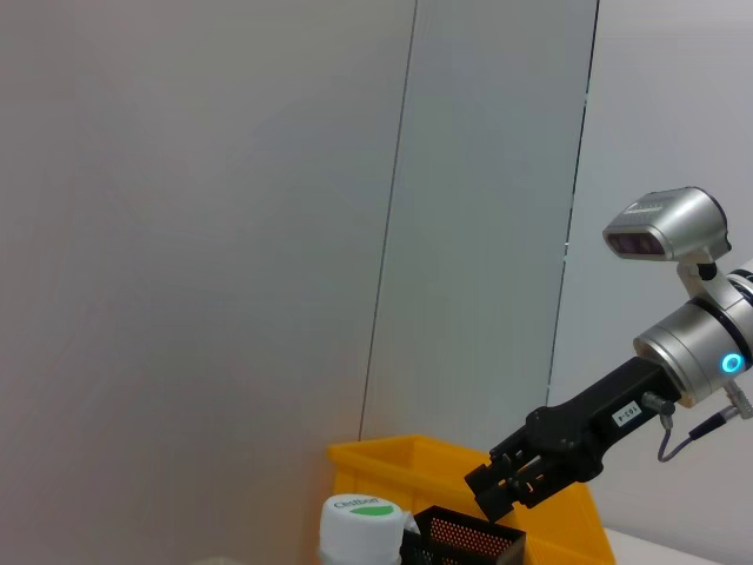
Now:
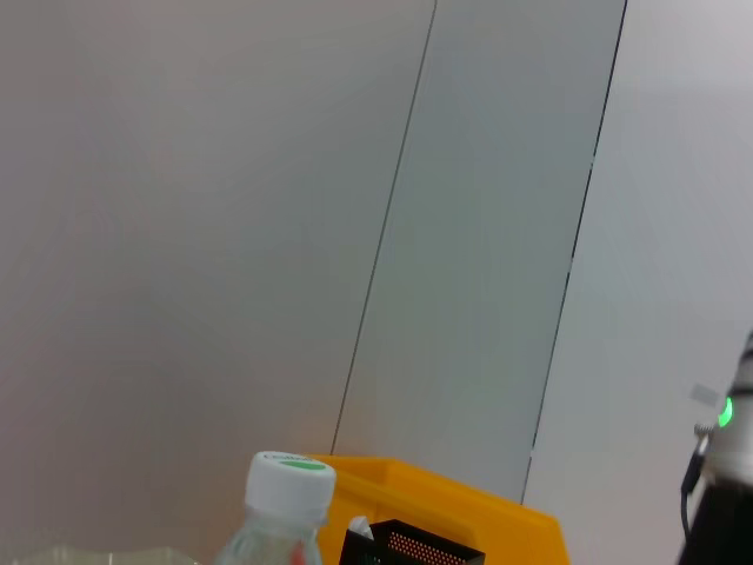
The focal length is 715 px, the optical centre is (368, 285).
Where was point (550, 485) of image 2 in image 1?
hidden
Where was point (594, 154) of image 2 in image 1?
[586, 106]
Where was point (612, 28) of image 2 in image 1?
out of view
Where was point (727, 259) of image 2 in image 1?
[726, 202]
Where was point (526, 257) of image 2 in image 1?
[527, 218]
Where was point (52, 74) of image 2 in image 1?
[53, 111]
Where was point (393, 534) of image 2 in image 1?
[434, 520]
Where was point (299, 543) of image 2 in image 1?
out of view
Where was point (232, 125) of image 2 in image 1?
[233, 134]
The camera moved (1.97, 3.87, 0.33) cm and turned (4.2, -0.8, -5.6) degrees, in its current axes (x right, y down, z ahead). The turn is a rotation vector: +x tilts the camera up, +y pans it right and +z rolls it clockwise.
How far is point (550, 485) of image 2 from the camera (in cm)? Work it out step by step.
Match in image 1: hidden, so can't triangulate
Depth ≈ 98.0 cm
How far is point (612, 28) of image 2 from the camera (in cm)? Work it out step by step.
Match in image 1: out of view, so can't triangulate
Depth ≈ 101.2 cm
